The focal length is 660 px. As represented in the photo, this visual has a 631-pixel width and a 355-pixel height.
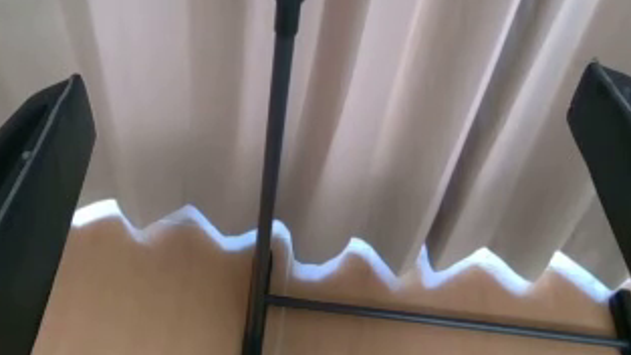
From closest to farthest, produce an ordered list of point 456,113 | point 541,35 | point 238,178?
point 541,35 < point 456,113 < point 238,178

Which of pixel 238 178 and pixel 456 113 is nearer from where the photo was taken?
pixel 456 113

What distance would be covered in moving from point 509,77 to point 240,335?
0.706m

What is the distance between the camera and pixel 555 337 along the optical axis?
1.367 meters

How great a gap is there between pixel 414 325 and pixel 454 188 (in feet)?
1.051

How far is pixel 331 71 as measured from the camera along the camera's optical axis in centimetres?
100.1

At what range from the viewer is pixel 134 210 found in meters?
1.371

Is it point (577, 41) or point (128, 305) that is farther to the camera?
point (128, 305)

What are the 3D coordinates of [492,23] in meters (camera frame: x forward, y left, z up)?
(0.921, -0.248, 0.217)

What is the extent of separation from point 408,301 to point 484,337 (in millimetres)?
163

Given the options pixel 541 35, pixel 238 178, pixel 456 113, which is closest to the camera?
pixel 541 35

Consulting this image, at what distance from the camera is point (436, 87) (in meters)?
1.045

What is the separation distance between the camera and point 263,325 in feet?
4.233

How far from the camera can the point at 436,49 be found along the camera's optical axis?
998mm

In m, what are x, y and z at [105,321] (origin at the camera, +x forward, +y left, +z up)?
(1.297, 0.410, -0.280)

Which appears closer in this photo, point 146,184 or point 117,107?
point 117,107

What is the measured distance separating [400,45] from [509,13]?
0.174 meters

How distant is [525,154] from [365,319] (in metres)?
0.457

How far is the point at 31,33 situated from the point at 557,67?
0.832 meters

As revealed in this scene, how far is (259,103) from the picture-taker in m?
1.091

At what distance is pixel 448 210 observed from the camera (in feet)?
4.089

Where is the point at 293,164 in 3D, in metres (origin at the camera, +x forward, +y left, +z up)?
(1.213, 0.042, 0.026)

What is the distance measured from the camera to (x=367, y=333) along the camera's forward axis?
52.49 inches
